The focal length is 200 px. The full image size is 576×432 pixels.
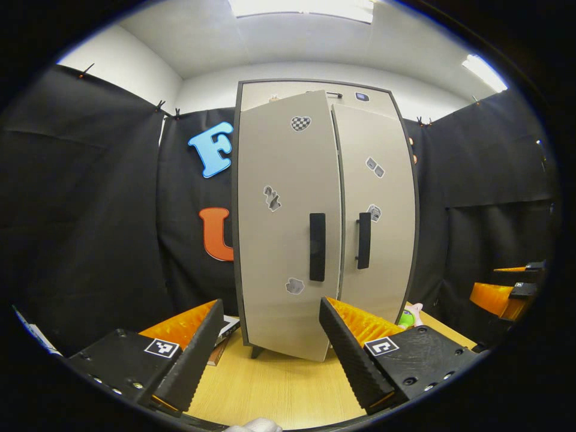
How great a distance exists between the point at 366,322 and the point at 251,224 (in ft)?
1.213

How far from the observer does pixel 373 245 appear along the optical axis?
40.7cm

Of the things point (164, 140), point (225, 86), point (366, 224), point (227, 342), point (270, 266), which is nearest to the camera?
point (366, 224)

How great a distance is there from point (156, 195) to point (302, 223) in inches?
36.84

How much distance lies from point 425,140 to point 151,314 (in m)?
2.099

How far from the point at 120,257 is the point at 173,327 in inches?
34.41

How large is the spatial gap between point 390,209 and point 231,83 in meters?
1.846

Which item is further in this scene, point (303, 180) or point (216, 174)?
point (216, 174)

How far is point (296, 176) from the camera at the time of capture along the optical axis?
0.390m

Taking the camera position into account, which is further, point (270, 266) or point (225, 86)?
point (225, 86)

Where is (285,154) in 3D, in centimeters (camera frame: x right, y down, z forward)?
(-0.3, -15.1, 39.5)

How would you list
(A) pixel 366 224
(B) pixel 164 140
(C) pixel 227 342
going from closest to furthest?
(A) pixel 366 224, (C) pixel 227 342, (B) pixel 164 140

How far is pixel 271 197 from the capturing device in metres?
0.416

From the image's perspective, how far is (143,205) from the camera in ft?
2.513

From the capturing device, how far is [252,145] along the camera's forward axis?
43.0cm

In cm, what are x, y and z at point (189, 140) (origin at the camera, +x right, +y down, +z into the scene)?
(-57.5, -51.0, 94.6)

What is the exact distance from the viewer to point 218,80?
1.340 metres

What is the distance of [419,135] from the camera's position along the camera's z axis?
3.279 ft

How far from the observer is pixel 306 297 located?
1.279 feet

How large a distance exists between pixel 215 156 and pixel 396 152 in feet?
2.965

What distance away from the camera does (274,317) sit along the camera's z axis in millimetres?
428

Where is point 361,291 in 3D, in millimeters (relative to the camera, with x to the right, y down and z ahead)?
(179, 204, 405)

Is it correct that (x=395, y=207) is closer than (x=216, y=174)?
Yes
